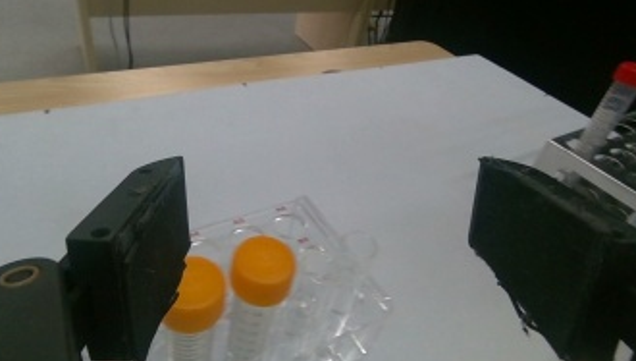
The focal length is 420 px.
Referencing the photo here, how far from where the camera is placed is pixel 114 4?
1347mm

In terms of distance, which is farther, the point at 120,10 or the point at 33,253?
the point at 120,10

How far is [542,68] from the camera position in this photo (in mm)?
1103

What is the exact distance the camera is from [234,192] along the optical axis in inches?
13.06

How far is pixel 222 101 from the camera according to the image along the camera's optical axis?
0.433 meters

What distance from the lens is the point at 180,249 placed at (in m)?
0.089

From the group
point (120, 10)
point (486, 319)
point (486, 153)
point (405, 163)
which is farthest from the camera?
point (120, 10)

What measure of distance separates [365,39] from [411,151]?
1625 mm

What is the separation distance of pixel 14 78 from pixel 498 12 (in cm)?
176.1

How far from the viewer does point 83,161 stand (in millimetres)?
325

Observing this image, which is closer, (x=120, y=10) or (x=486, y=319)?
(x=486, y=319)

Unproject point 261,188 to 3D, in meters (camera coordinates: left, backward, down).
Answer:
(0.047, -0.342, 0.006)

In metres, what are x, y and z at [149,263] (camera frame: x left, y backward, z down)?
(0.030, -0.073, 0.015)

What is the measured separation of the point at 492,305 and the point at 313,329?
17.0 centimetres

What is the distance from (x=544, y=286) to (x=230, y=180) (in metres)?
0.284

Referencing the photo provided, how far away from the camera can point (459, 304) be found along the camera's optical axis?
0.952 feet

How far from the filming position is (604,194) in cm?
32.0

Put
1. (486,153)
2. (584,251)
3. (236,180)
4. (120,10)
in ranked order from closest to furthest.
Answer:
(584,251), (236,180), (486,153), (120,10)

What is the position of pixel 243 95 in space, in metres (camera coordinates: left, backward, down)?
(0.081, -0.449, -0.092)

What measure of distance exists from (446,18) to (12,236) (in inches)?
55.15

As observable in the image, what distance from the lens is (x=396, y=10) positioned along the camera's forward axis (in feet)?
5.085

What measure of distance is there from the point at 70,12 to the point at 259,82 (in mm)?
2243
